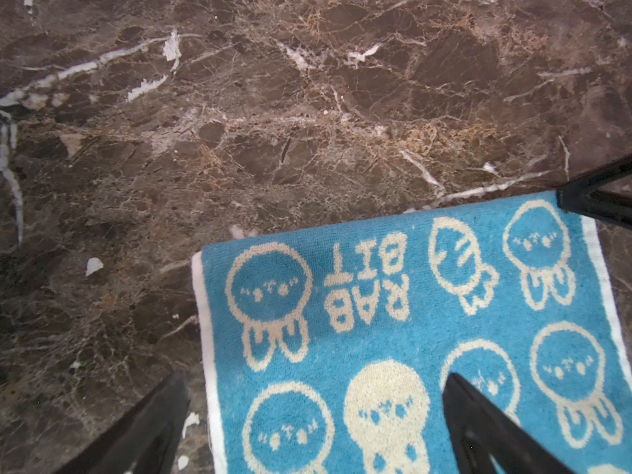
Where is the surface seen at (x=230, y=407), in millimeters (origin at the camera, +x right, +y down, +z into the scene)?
(-47, 87, 144)

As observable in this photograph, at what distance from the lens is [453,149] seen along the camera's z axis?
0.624ft

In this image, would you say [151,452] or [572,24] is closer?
[151,452]

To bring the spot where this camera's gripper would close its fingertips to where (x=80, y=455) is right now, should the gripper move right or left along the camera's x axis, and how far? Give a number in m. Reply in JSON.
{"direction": "left", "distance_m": 0.053}

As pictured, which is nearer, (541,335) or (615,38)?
(541,335)

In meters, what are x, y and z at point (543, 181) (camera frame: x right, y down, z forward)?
(0.164, -0.037, 0.194)

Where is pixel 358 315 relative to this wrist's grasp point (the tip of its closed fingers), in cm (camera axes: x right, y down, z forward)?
(2.7, -0.6, 6.7)

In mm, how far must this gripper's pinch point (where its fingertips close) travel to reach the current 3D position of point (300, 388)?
66

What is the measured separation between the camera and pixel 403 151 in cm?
18.6

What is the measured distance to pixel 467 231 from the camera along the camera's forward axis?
0.174 m

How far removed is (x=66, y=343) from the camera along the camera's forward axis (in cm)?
14.8

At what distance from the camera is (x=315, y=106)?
0.184 metres

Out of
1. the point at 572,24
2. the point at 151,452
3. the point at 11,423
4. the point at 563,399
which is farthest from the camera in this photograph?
the point at 572,24

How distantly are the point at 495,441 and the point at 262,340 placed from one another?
114 millimetres

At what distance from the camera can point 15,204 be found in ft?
0.509

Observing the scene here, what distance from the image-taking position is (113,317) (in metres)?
0.152

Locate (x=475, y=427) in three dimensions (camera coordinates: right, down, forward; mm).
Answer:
(46, 51, 76)

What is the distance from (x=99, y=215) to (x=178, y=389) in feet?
0.413

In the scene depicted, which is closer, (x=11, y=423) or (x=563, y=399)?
(x=11, y=423)

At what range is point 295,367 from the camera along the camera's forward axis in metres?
0.153

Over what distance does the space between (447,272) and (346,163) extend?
0.093 meters

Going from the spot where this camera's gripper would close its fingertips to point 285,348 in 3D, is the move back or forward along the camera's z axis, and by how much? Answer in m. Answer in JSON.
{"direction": "forward", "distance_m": 0.060}

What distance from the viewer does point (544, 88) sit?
20.5 centimetres

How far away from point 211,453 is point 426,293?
0.500ft

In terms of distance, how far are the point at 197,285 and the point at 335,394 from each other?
0.322ft

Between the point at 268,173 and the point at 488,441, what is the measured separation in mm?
157

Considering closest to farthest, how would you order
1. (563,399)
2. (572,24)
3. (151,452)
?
(151,452) → (563,399) → (572,24)
